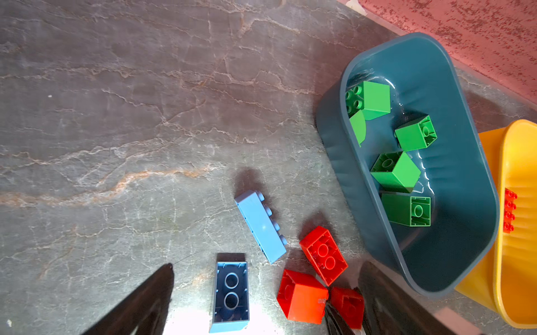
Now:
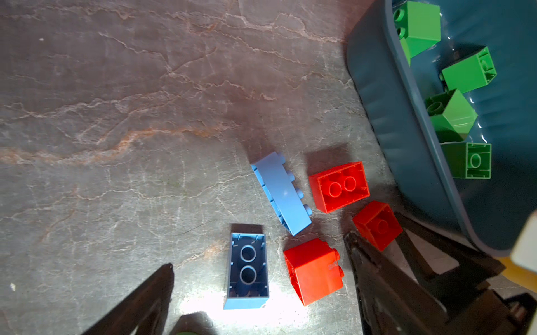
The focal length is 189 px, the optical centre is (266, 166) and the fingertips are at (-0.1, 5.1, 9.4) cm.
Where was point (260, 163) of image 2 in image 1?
[242, 199]
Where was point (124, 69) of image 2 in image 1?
[123, 120]
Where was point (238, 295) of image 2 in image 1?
[222, 319]
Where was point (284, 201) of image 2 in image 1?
[262, 233]
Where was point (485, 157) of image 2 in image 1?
[426, 208]
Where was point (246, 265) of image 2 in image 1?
[230, 292]
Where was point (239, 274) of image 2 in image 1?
[224, 300]
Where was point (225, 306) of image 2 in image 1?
[211, 330]
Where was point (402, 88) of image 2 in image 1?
[354, 159]
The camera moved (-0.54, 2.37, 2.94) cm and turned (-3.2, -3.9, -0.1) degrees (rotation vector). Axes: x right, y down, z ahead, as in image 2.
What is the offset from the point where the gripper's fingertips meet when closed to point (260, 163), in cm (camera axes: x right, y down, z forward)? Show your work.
In image 1: (242, 199)
Lens distortion: small, but non-square pixels can throw off triangulation
Depth ≈ 14.8 cm
Right of the camera = (x − centre x) × depth ÷ focal length = (260 − 266) × 14.8 ÷ 189 = -0.5 cm
Down from the camera = (y − centre y) × depth ÷ focal length = (163 − 166) × 14.8 ÷ 189 = -0.2 cm
Offset = (right, down, depth) − fingertips = (-0.5, -0.2, 14.8) − (-0.1, 5.1, 9.4) = (-0.4, -5.3, 5.4) cm
Is that point where the fingertips would close? no
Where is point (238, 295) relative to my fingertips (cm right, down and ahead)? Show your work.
In image 1: (222, 319)
Lens distortion: small
Corrected for the turn = (222, 319) rotated by (3.2, 3.9, 0.1) degrees = (237, 300)
Disparity in y = 300 − 295 = 5 px, too small to triangulate
Depth ≈ 13.9 cm
Right of the camera ≈ -2.1 cm
Down from the camera ≈ 8.9 cm
Offset = (right, down, depth) − fingertips = (-2.1, 8.9, 13.9) − (-0.1, 5.1, 9.4) = (-2.0, 3.8, 4.5) cm
Is that point where the fingertips would close? no
